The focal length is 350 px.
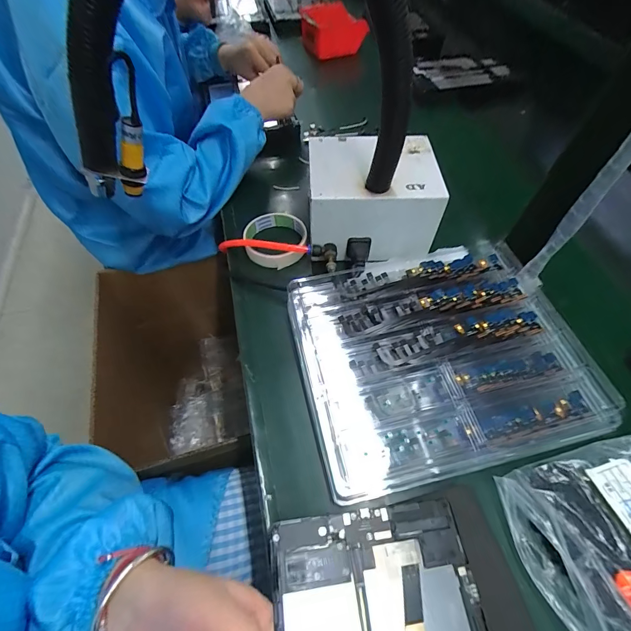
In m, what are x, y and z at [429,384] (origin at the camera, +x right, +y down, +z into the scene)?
(0.111, 0.067, 0.340)

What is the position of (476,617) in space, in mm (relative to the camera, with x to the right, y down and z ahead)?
(116, 217, 250)

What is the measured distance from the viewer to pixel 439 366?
34.4 centimetres

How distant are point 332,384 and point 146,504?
0.191 m

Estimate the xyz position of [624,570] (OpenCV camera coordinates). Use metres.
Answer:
(0.245, 0.202, 0.275)

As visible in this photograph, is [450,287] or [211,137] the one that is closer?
[450,287]

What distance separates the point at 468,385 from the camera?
0.346 metres

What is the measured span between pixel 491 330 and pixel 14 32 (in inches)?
24.01

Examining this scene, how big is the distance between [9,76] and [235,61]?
0.352m

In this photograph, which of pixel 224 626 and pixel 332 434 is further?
pixel 332 434

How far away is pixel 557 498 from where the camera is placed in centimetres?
30.4

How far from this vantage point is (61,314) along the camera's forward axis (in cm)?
117.2

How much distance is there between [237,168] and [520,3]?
3.513ft

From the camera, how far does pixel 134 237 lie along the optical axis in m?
0.608

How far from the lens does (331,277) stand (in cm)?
40.0

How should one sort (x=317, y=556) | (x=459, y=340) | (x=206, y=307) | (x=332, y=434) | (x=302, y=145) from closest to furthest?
(x=317, y=556) → (x=332, y=434) → (x=459, y=340) → (x=302, y=145) → (x=206, y=307)

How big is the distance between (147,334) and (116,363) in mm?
124

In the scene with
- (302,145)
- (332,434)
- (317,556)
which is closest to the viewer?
(317,556)

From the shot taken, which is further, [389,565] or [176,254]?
[176,254]

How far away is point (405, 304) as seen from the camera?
0.382 meters

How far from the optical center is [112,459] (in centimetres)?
34.7

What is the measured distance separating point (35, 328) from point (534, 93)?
1.516 metres

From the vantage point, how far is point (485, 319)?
36.8 cm
